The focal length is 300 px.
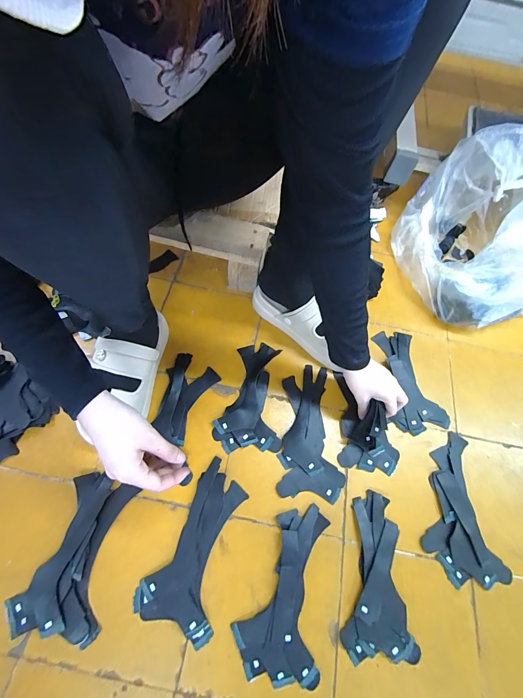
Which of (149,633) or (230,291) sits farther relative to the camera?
(230,291)

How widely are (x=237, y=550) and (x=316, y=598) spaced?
4.97 inches

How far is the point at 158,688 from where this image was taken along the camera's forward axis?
37.1cm

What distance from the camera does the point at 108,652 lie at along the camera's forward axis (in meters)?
0.382

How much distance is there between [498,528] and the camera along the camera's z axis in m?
0.471

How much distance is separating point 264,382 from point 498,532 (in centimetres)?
44.1

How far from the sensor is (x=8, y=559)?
41.2 cm

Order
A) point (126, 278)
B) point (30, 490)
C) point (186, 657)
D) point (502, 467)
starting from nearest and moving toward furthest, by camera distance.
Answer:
point (126, 278), point (186, 657), point (30, 490), point (502, 467)

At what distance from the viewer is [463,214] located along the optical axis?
2.350 ft

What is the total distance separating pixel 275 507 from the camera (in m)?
0.467

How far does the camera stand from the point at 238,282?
0.601 m

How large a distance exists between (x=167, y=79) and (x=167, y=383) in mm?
425

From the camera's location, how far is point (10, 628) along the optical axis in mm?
378

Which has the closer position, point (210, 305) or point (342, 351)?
point (342, 351)

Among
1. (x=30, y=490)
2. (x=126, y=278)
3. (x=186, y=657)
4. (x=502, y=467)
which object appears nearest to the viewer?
(x=126, y=278)

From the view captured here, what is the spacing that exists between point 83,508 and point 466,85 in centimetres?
170.1

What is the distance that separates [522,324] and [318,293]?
552mm

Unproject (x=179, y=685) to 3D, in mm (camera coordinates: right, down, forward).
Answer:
(-103, 422, 374)

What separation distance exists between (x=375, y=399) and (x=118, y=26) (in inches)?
19.43

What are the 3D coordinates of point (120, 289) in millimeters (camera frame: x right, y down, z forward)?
(-149, -63, 316)

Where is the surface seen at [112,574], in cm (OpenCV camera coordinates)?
(-20.8, 31.4, 41.5)

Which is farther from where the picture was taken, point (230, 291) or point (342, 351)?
point (230, 291)

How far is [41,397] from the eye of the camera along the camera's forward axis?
495 millimetres
